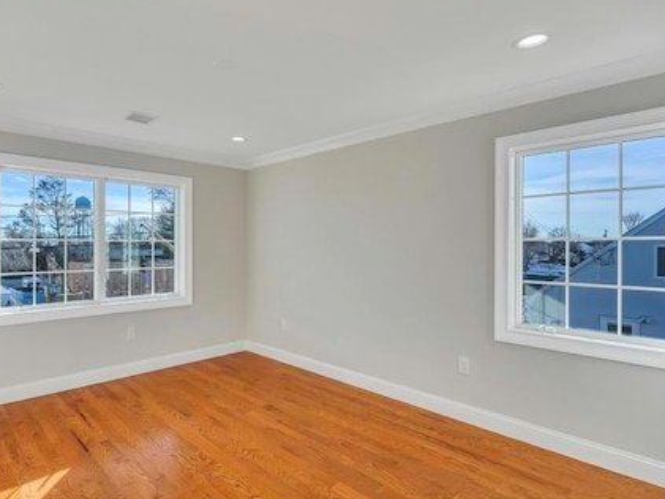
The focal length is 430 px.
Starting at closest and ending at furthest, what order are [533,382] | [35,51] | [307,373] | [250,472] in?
[35,51]
[250,472]
[533,382]
[307,373]

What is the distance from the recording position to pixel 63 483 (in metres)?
2.27

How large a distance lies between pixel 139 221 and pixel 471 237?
10.6 feet

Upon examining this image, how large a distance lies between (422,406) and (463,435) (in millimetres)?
485

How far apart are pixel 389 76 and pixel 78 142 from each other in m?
2.88

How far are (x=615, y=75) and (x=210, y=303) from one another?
162 inches

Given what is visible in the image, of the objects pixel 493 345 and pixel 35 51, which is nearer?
pixel 35 51

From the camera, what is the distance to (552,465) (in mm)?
2959

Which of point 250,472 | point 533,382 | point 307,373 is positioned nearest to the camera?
point 250,472

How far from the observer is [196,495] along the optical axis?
2.30 m

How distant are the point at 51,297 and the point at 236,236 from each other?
2217 millimetres

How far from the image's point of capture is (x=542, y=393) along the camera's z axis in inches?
126

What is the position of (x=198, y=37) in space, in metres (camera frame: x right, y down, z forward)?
(-0.69, -1.08, 2.09)

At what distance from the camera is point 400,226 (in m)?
3.90

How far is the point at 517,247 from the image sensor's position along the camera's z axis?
3.35 m

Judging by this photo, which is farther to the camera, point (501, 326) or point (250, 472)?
point (501, 326)

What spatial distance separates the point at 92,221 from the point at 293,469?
295cm

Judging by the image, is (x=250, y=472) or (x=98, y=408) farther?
(x=98, y=408)

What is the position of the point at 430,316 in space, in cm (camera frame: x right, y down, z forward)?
(77, 55, 372)

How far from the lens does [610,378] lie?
9.71 feet

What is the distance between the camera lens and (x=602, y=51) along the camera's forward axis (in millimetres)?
2615

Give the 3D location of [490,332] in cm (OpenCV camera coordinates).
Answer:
(112, 61, 342)

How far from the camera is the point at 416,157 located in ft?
12.4
